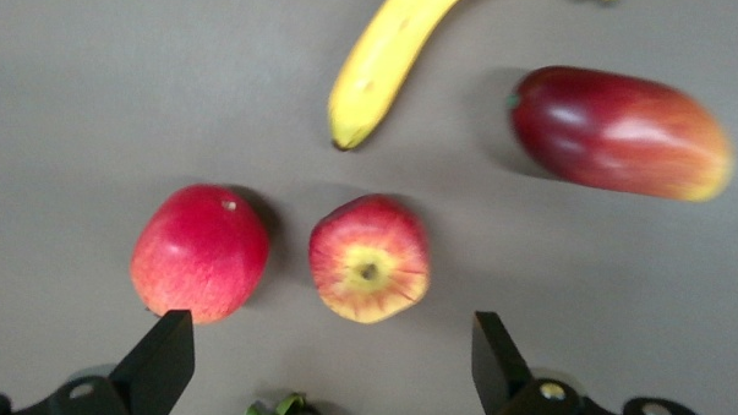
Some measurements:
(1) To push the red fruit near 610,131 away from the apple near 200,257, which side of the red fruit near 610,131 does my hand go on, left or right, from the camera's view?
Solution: Left
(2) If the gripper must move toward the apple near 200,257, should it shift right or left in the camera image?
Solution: Left
